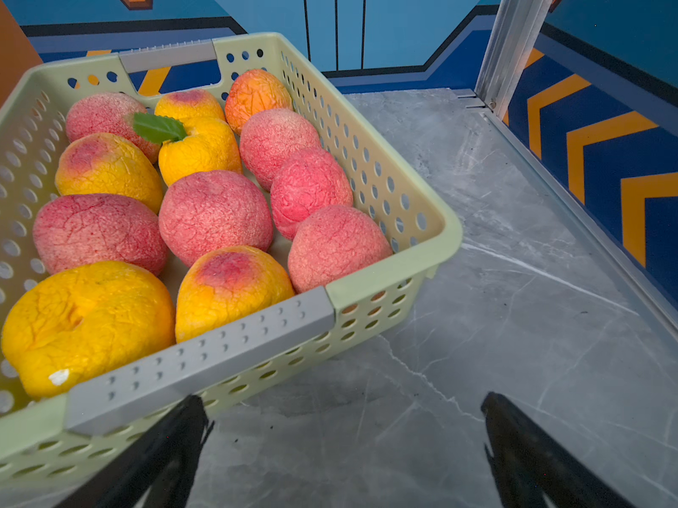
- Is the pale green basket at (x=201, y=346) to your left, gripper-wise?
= Yes
